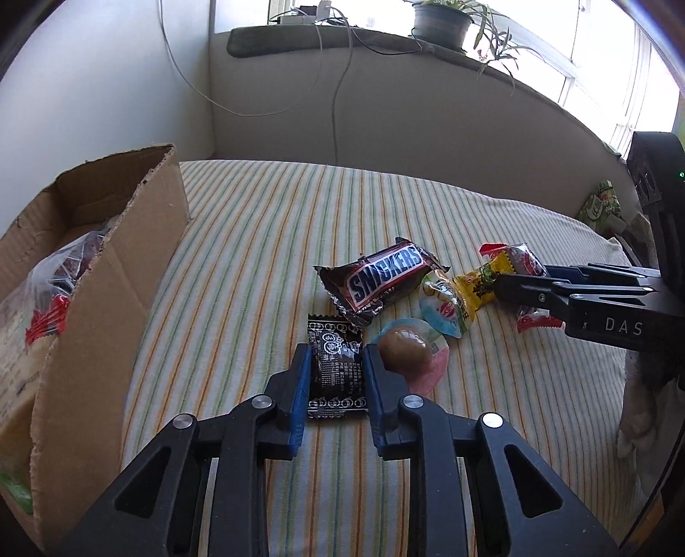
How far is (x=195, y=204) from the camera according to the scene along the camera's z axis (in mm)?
193

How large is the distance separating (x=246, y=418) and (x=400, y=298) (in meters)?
0.10

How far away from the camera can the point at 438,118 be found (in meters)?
0.47

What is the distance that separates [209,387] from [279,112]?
571mm

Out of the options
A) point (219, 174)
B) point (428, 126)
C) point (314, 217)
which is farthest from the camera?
point (428, 126)

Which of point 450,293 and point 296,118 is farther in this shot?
point 296,118

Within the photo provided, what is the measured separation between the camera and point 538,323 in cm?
13.6

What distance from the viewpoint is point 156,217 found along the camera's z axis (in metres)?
0.12

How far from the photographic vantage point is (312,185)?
0.22 m

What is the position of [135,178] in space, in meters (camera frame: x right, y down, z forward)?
(-0.160, -0.083, 0.150)

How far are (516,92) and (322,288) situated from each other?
0.67 m

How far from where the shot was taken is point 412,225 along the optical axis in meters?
0.20

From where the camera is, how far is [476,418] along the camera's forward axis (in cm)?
10.8

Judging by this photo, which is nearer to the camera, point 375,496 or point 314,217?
point 375,496

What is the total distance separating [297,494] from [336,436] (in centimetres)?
3.1

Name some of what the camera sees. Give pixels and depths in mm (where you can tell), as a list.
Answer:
- black sachet [336,369]: 113 mm
- cardboard box [107,266]
- brown egg pack [405,351]: 118 mm

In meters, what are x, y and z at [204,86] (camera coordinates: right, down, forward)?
(-0.289, -0.429, 0.397)

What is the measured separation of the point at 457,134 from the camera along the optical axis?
1.615 ft
